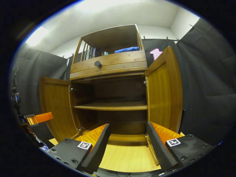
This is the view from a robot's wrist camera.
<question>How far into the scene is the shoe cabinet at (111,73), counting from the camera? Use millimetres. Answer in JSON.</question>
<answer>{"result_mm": 482}</answer>
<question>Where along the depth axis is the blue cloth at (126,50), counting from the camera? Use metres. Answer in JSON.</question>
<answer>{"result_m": 0.494}</answer>
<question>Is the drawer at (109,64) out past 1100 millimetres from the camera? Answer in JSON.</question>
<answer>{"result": false}</answer>
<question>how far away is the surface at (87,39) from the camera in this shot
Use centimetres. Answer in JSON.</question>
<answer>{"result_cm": 72.4}</answer>
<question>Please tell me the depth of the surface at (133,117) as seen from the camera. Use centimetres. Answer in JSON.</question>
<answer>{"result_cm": 82.8}</answer>
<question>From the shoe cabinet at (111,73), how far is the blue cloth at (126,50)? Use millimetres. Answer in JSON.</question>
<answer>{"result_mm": 223}</answer>
